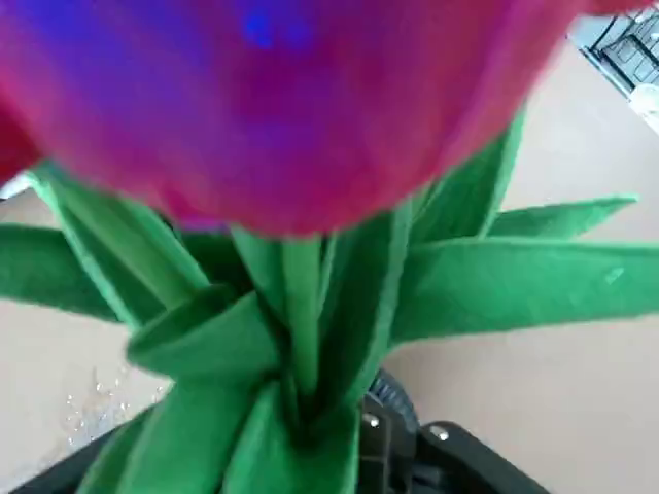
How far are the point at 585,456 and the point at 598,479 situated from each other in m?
0.02

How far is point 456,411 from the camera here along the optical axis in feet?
1.30

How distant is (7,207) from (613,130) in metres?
0.74

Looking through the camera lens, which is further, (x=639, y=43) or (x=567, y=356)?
(x=639, y=43)

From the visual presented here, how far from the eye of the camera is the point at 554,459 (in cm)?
37.8

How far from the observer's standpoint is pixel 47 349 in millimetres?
440

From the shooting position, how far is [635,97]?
1232mm

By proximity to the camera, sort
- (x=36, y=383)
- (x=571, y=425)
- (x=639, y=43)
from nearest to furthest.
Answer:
1. (x=571, y=425)
2. (x=36, y=383)
3. (x=639, y=43)

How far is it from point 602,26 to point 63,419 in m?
1.79

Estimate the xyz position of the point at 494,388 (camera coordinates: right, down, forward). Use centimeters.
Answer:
(16.3, 13.8, 39.9)

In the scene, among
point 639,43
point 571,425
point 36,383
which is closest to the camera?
point 571,425

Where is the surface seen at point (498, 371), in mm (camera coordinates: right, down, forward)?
(169, 122, 404)

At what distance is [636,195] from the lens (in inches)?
17.54

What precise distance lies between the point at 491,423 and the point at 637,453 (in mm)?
135

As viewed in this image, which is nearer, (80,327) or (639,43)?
(80,327)

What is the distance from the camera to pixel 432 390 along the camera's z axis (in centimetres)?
40.3

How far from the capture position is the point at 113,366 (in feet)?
1.41

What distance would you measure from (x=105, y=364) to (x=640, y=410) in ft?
1.81

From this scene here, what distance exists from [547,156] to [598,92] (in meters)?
0.12

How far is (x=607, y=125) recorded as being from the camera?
0.47 meters

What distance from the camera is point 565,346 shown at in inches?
15.97

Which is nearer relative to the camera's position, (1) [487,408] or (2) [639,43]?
(1) [487,408]

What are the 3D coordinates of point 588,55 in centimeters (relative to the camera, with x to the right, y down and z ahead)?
(85.9, -66.0, 132.6)
